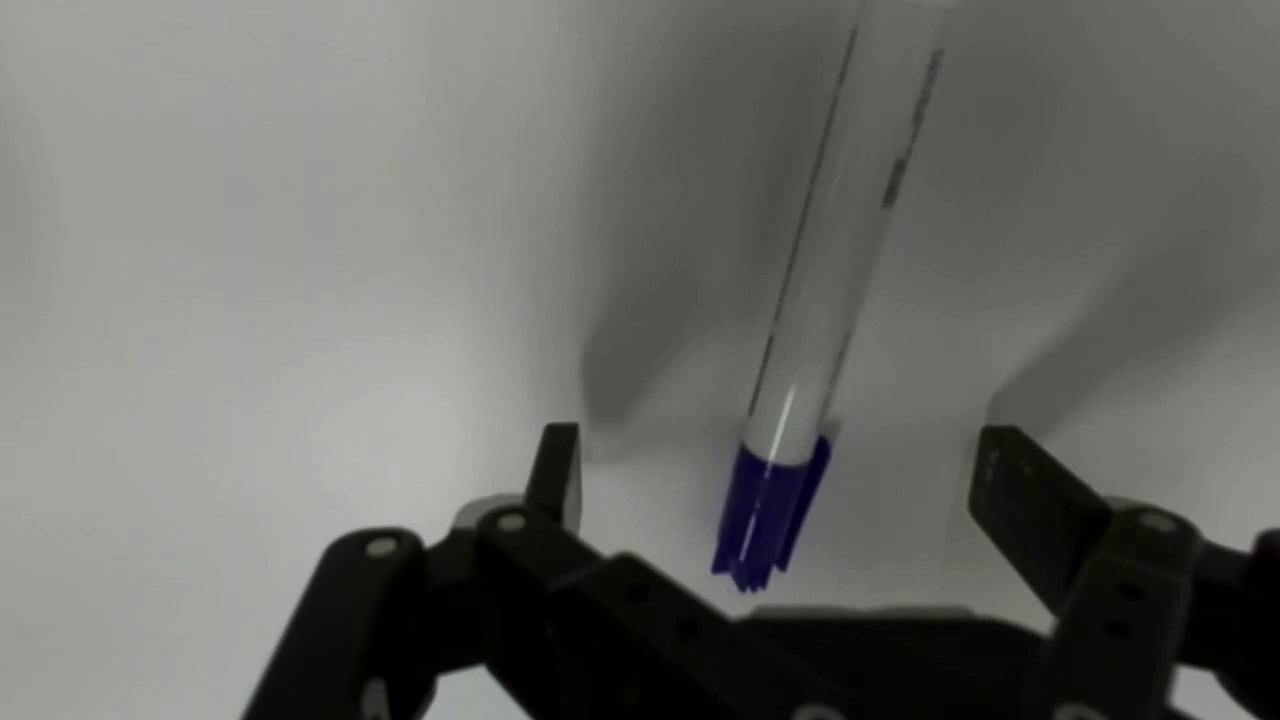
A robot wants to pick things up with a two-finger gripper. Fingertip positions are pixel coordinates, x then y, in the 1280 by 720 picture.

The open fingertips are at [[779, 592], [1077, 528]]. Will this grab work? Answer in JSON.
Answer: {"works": false, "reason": "misses"}

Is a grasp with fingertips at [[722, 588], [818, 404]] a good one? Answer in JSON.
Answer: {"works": false, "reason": "finger_hits_object"}

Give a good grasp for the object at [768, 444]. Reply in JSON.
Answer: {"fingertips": [[686, 449], [870, 476]]}

